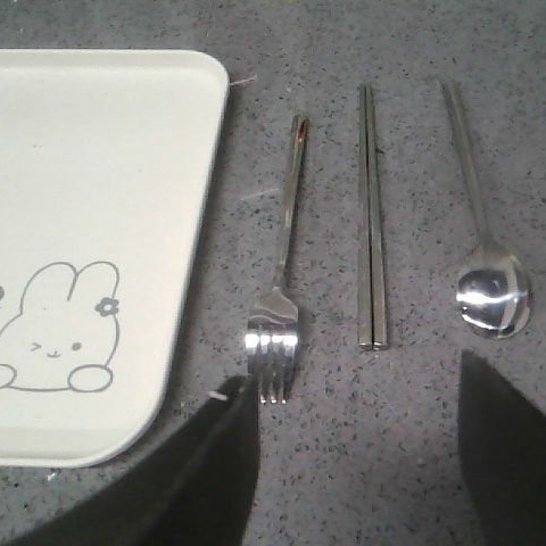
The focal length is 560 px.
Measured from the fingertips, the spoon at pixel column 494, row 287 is 7.2 in away.
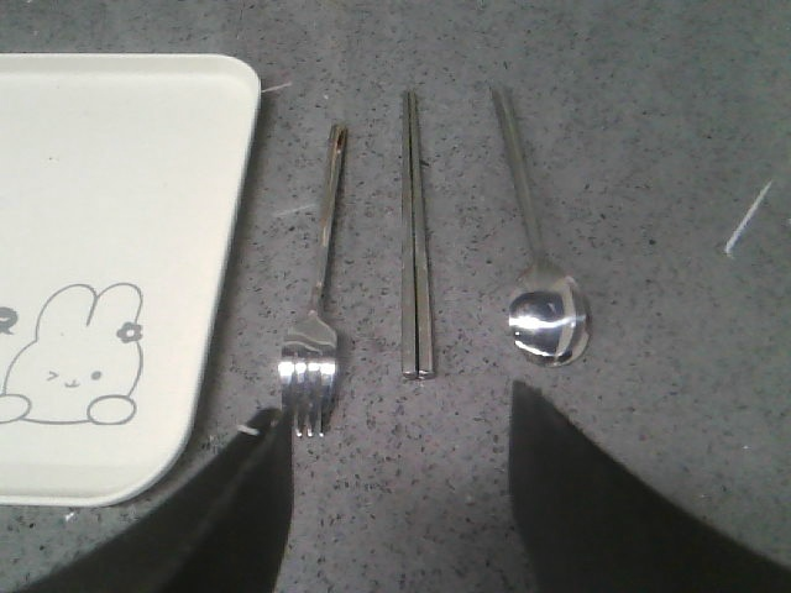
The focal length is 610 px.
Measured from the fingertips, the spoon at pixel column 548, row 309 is 7.3 in away.
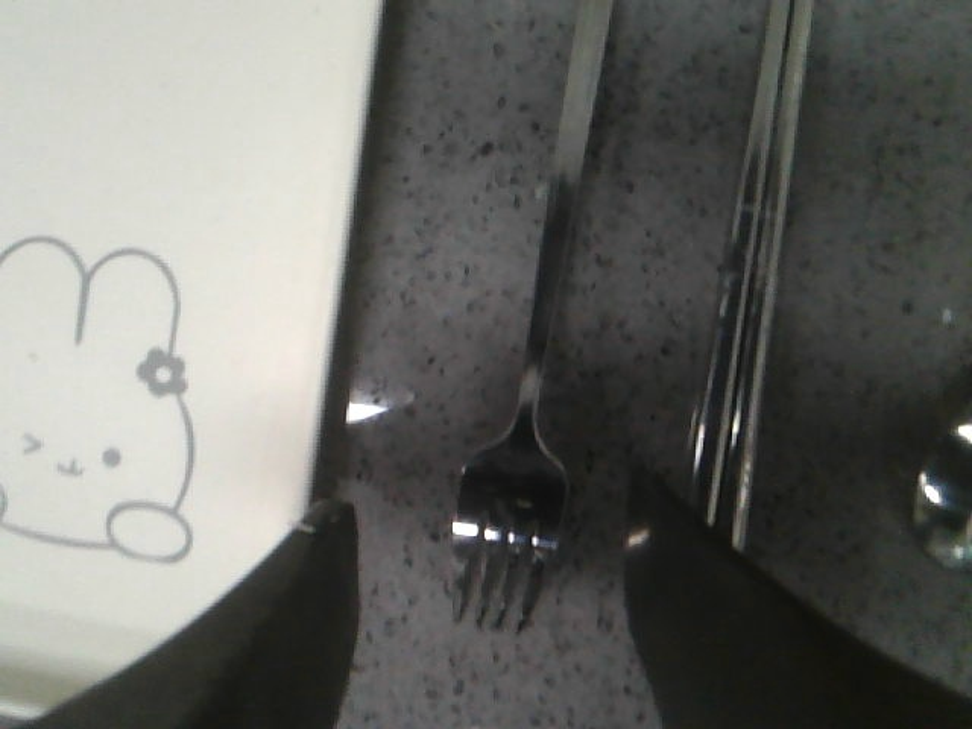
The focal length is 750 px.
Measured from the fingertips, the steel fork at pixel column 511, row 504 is 2.4 in away.
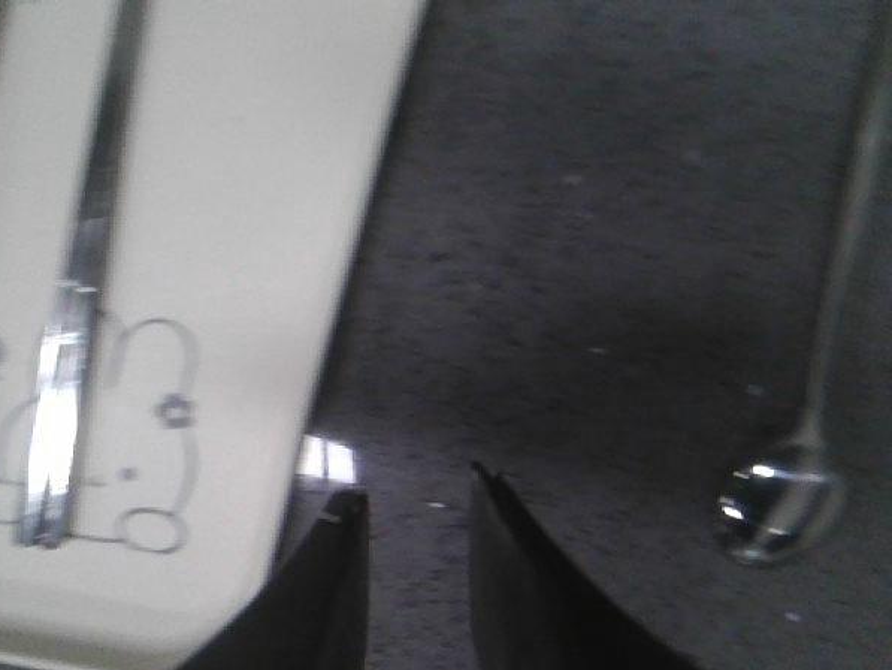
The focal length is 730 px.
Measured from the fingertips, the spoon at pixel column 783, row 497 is 6.7 in away.
